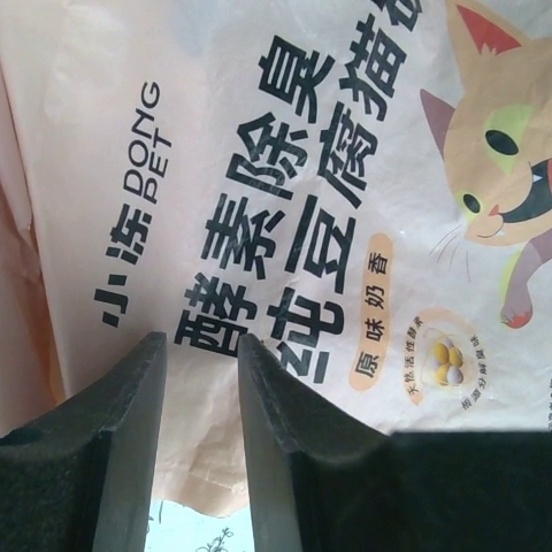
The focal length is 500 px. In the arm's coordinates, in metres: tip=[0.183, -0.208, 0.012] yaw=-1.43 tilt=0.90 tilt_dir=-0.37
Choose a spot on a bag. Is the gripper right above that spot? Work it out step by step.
Bag: at (367, 181)
Going straight down, the gripper lands at: (196, 340)
Error right in the image ≈ 0.061 m
Error up in the image ≈ 0.051 m
Image right, in the arm's axes = (cos(yaw), sin(yaw)) = (cos(-1.43), sin(-1.43)) = (0.140, -0.990)
Image up, in the arm's axes = (-sin(yaw), cos(yaw)) = (0.990, 0.140)
Move = error right · image right + error up · image up = 0.061 · (0.140, -0.990) + 0.051 · (0.990, 0.140) = (0.059, -0.053) m
New position = tip + move = (0.183, -0.208) + (0.059, -0.053) = (0.242, -0.261) m
Distance to move = √(0.059² + (-0.053)²) = 0.079 m
Lined up (within 0.02 m)? 0.079 ≥ 0.02, so no
